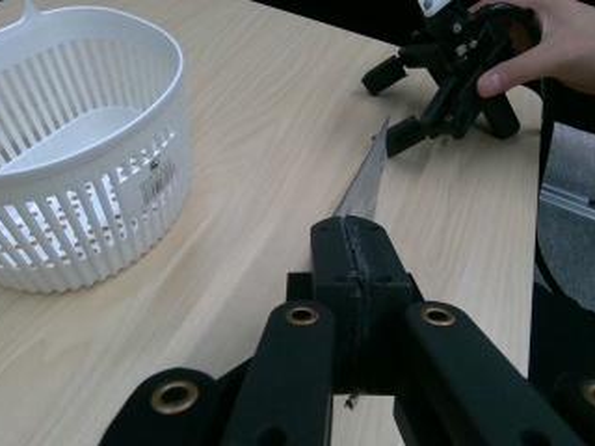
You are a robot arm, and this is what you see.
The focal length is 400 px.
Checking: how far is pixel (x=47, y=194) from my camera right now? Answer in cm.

The camera is 17.6 centimeters from pixel (x=47, y=194).

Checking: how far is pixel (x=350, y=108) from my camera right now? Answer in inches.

15.5 inches, roughly.

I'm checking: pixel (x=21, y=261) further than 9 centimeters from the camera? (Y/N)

Y.

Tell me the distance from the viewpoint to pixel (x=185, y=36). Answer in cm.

About 45.0 centimeters.

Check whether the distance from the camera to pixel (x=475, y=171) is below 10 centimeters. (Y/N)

N.

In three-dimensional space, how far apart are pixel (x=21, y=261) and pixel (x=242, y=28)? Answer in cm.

Roughly 37.6 centimeters.

